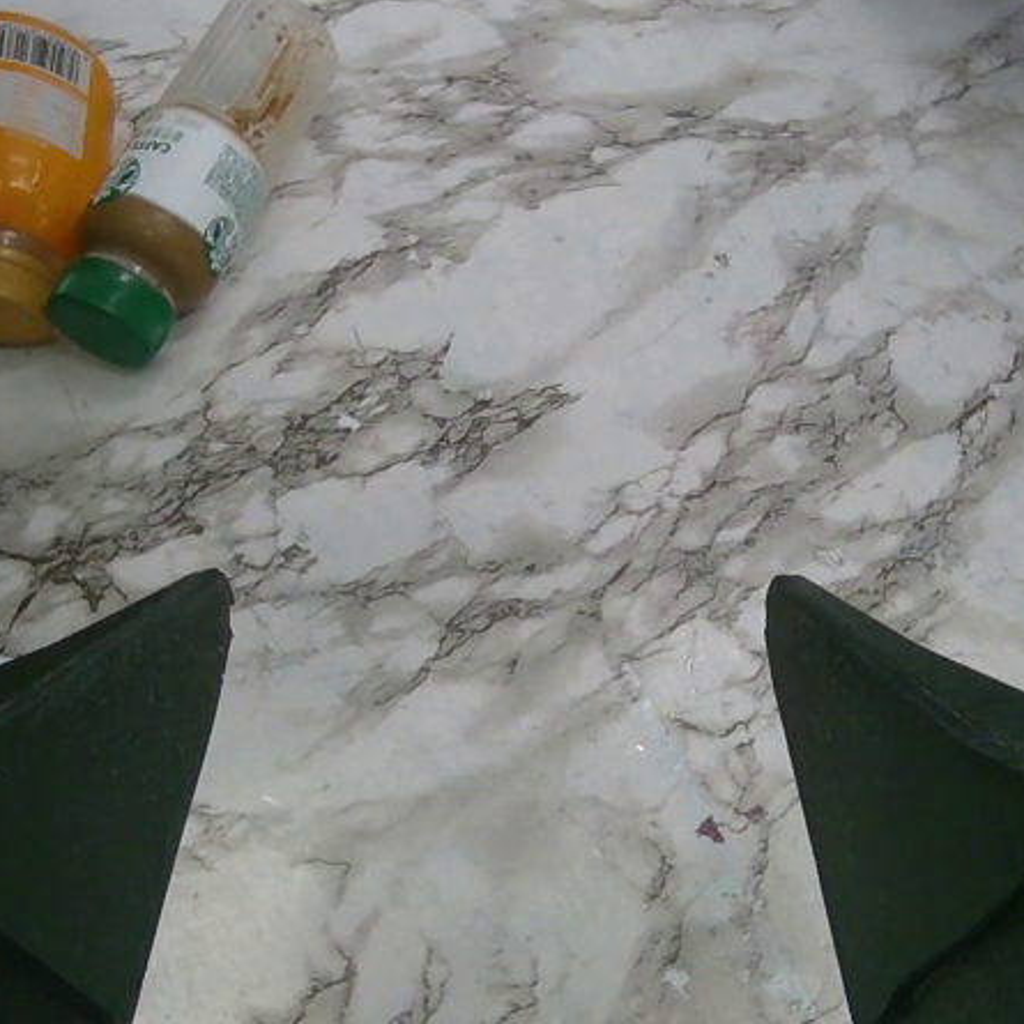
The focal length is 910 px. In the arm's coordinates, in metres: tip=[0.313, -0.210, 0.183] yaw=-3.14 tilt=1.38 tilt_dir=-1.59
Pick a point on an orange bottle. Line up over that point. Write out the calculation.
Orange bottle: pixel (19, 125)
Spot straight below the gripper: (446, 787)
Offset right in the picture ≈ -0.167 m
Offset up in the picture ≈ 0.211 m
Picture right, in the arm's axes = (cos(yaw), sin(yaw)) = (cos(-3.14), sin(-3.14)) = (-1.000, -0.002)
Picture up, in the arm's axes = (-sin(yaw), cos(yaw)) = (0.002, -1.000)
Move = offset right × picture right + offset up × picture up = -0.167 × (-1.000, -0.002) + 0.211 × (0.002, -1.000) = (0.167, -0.211) m
New position = tip + move = (0.313, -0.210) + (0.167, -0.211) = (0.480, -0.421) m
Distance to move = √(0.167² + (-0.211)²) = 0.269 m
Lined up before moving (within 0.02 m)? 0.269 ≥ 0.02, so no
